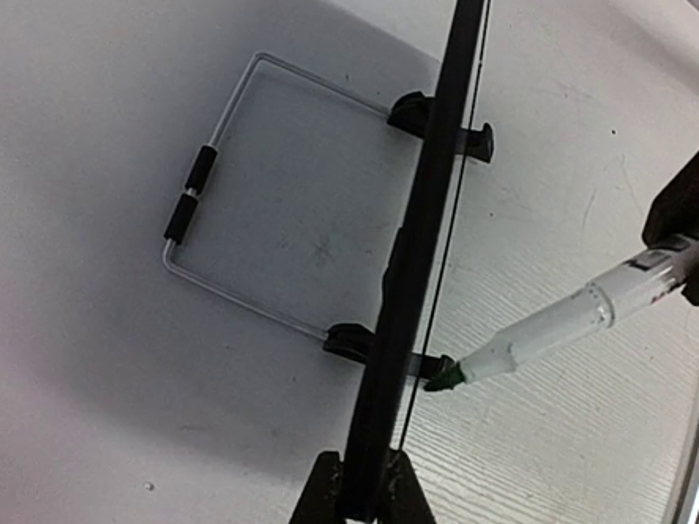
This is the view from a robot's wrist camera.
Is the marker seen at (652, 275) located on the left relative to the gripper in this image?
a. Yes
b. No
b.
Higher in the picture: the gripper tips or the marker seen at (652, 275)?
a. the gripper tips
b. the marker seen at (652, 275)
b.
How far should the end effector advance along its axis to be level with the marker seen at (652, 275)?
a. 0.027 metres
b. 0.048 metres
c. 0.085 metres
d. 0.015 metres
d.
